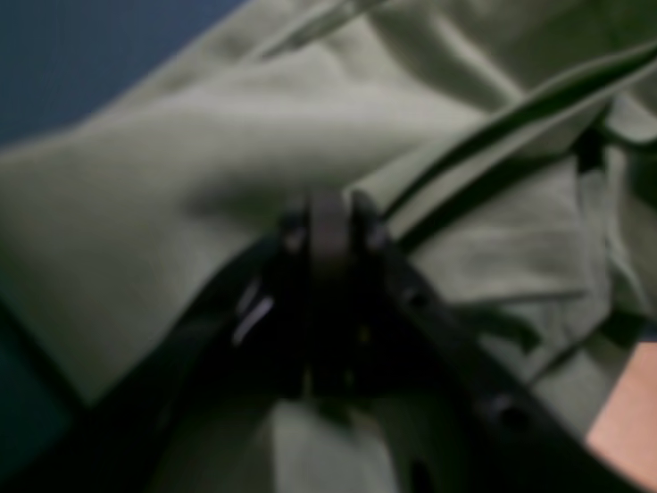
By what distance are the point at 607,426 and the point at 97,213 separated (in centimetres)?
138.6

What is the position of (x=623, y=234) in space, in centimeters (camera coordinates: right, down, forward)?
(12.4, -0.5, 20.3)

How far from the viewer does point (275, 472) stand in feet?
0.457

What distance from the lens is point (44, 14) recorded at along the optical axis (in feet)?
0.469

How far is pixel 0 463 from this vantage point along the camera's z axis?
11.8 cm

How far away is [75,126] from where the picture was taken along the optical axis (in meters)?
0.140

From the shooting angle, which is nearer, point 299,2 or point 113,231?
point 113,231

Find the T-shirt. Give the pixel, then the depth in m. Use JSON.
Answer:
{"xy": [178, 175], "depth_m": 0.121}

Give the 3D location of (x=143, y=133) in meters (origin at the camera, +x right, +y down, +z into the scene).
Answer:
(-0.046, -0.028, 0.121)

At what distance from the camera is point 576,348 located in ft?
0.627

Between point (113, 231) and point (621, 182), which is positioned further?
point (621, 182)

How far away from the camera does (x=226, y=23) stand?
0.163 meters

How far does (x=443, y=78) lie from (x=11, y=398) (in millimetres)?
159

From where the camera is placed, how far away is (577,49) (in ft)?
0.582

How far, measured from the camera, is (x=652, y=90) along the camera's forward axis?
21.4 cm

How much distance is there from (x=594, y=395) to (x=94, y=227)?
192mm

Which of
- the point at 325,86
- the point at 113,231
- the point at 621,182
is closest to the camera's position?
the point at 113,231

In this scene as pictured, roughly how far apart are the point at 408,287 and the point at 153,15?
0.127m
